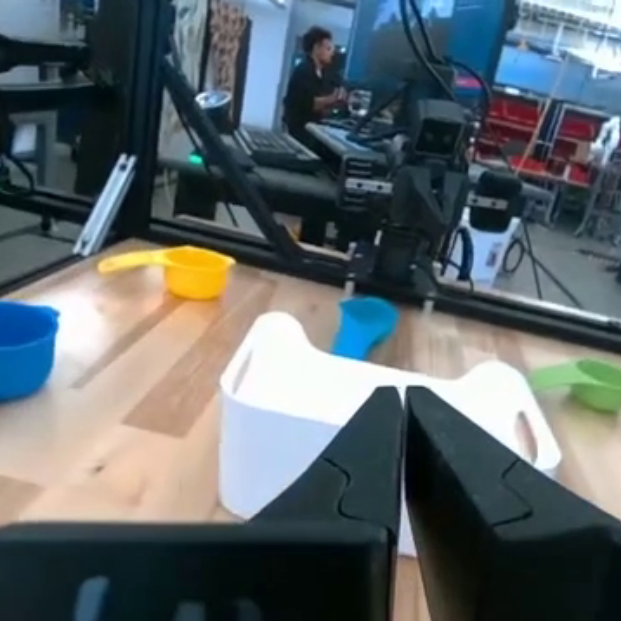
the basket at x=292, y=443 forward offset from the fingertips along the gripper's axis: 0.158 m.
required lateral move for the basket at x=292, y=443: Left.
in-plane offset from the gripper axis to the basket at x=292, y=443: 0.043 m to the left and 0.110 m down.
